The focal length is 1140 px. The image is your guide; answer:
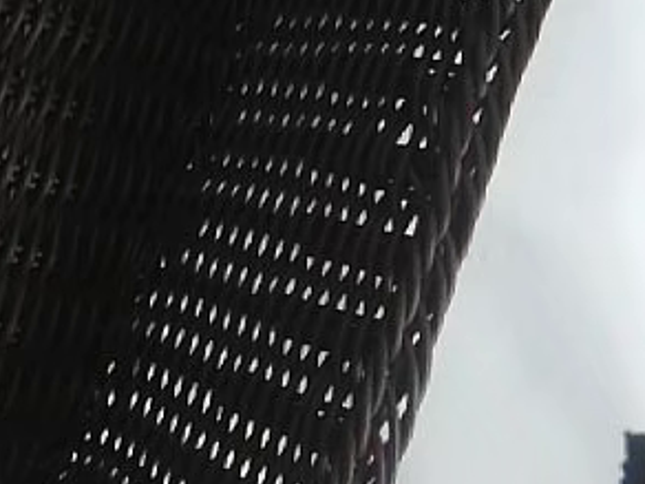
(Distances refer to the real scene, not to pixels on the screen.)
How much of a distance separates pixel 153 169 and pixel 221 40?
0.137ft

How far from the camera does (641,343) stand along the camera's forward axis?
446 millimetres

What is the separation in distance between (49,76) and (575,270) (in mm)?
212

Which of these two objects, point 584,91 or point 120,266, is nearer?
point 120,266

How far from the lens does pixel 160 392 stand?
0.307 meters

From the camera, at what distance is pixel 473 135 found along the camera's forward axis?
0.254m

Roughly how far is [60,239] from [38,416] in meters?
0.049

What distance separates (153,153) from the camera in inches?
12.59

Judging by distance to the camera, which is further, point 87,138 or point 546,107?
point 546,107

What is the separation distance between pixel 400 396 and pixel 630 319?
8.58 inches

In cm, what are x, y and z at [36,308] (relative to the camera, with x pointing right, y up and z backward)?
(-7.8, -1.8, -31.0)

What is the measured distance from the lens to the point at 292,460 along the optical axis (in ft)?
0.852

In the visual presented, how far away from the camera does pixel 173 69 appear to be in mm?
320

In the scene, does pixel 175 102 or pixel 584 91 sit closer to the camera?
pixel 175 102

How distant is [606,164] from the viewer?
1.400 feet

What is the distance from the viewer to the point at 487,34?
0.257 meters

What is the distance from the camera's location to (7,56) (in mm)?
297

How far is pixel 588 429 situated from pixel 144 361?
196 millimetres

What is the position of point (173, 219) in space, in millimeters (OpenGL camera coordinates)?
(-42, 6, -324)

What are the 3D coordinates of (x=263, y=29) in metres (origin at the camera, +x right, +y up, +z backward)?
(-0.016, 0.060, -0.321)
